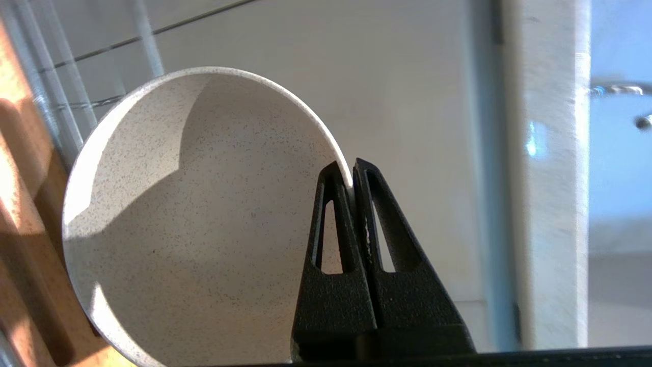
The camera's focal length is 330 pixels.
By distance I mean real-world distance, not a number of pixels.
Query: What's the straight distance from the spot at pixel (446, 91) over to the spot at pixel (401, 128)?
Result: 4.9cm
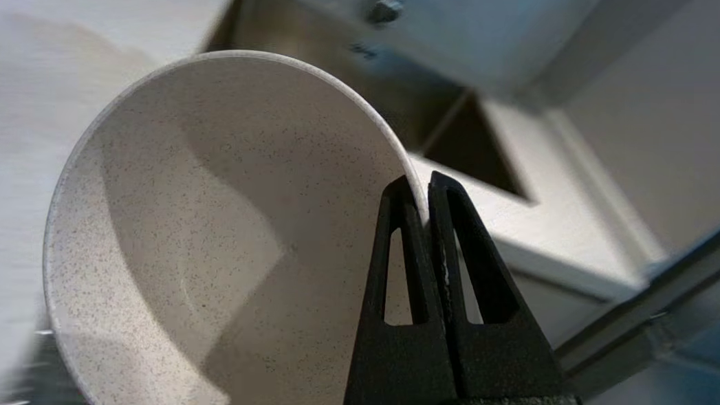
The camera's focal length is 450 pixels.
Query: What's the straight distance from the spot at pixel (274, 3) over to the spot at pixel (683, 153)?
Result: 76.0cm
